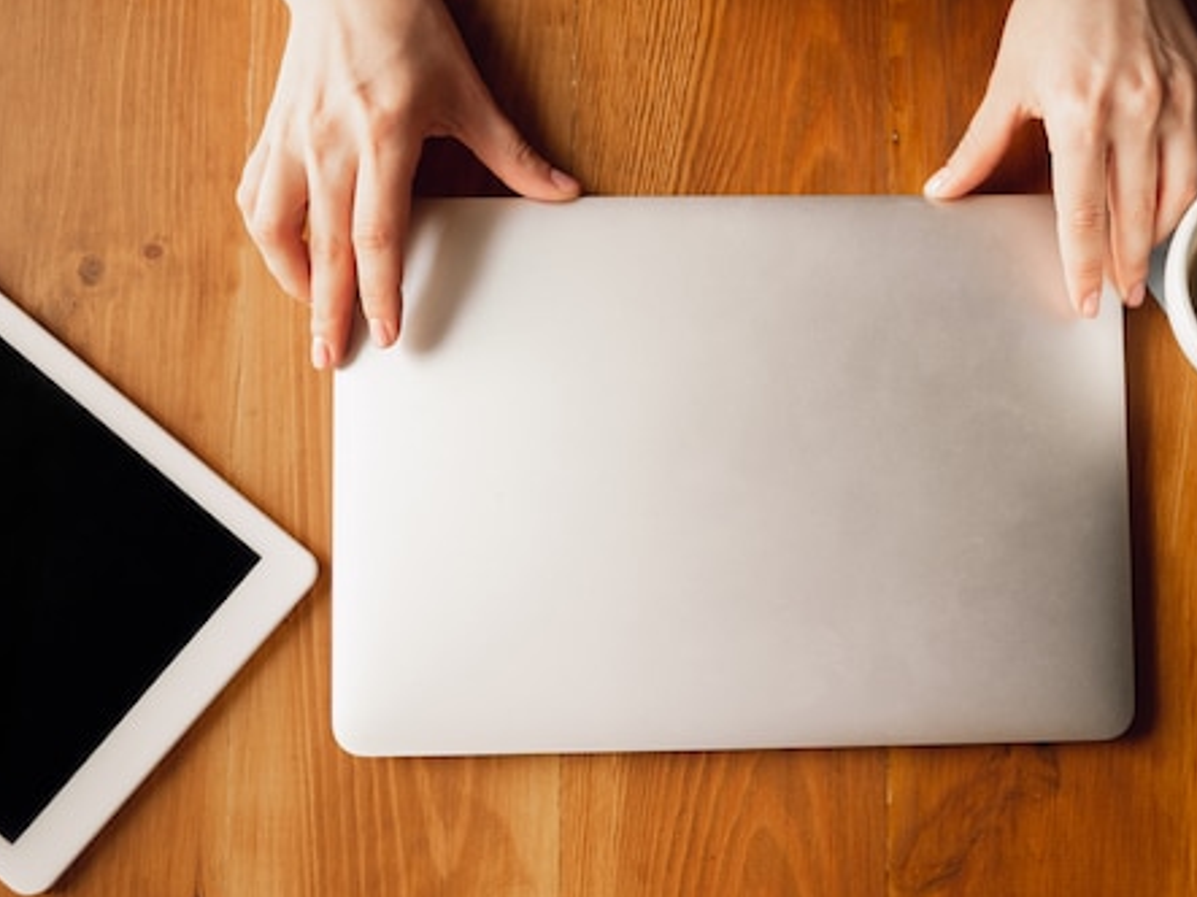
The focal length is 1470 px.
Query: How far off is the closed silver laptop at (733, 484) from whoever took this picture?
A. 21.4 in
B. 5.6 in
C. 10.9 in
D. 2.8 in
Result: A.
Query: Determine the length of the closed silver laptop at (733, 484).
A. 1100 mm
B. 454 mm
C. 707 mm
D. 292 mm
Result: D.
